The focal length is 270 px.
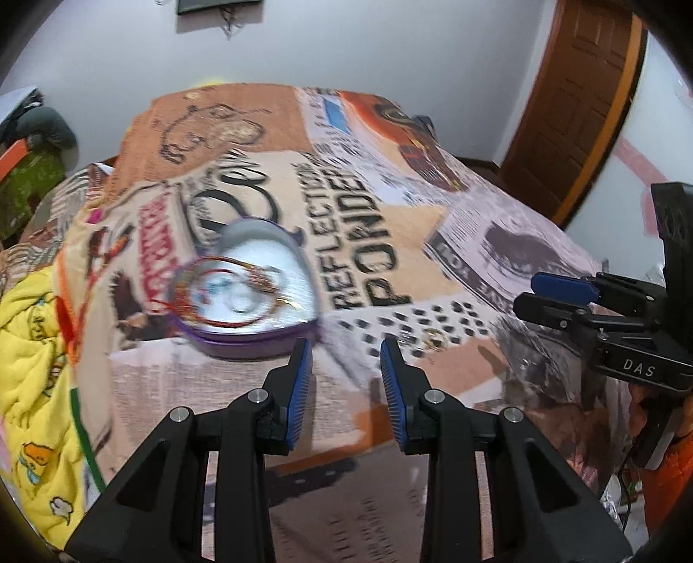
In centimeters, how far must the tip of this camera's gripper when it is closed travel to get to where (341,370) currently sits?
4.2

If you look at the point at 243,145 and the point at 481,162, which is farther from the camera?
the point at 481,162

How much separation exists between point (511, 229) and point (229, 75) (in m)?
1.360

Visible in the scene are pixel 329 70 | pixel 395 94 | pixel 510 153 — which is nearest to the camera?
pixel 329 70

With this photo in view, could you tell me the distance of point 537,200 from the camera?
60.62 inches

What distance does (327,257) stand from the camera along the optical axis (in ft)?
0.730

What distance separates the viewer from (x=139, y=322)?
0.158m

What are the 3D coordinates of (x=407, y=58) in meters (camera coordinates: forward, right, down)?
(1.081, 0.332, -1.234)

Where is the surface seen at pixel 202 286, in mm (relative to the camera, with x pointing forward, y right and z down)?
(157, -96, 5)

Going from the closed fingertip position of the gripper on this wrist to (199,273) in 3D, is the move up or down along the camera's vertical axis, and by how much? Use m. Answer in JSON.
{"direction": "up", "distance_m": 0.039}

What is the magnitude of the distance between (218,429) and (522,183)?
2238 mm

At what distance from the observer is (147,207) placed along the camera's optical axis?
0.233 meters

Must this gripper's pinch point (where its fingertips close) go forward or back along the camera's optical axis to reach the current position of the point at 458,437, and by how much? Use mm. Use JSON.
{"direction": "back", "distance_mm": 74}

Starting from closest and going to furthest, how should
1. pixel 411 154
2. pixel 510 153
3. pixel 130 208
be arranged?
pixel 130 208 < pixel 411 154 < pixel 510 153

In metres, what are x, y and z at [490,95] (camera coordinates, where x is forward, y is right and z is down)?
(1.352, 1.019, -1.312)

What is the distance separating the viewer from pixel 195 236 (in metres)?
0.199

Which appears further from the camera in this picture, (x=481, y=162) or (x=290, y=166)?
(x=481, y=162)

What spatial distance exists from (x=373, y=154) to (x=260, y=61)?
1025 mm

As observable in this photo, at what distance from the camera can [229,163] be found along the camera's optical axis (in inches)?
11.47

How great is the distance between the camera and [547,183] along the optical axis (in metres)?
1.416

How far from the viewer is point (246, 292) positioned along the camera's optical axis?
165mm

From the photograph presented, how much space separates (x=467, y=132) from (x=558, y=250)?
1.788 metres

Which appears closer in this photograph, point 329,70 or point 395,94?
point 329,70

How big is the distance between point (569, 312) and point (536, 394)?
0.111 meters

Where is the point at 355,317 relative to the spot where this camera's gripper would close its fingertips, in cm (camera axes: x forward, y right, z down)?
(6.3, 0.6, -0.7)

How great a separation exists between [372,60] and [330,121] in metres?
0.968

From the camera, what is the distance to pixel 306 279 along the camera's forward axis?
0.175 metres
